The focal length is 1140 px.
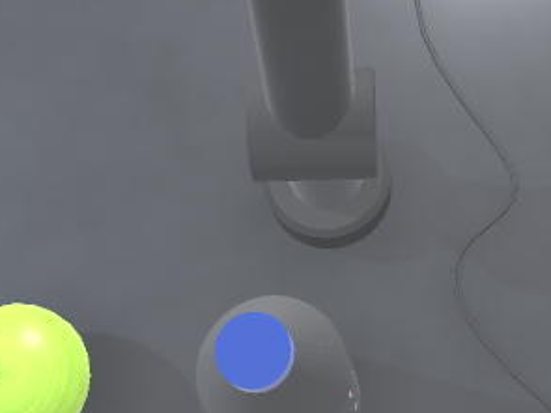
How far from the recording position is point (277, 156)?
556 millimetres

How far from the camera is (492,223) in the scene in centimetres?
67.2

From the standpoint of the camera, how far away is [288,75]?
0.509 m

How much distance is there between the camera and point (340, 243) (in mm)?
669

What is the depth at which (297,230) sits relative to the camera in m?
0.655

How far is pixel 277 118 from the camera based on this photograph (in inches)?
21.53

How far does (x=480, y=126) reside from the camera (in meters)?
0.688

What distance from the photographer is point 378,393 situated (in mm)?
657

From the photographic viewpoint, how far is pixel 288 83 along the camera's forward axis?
0.514 metres
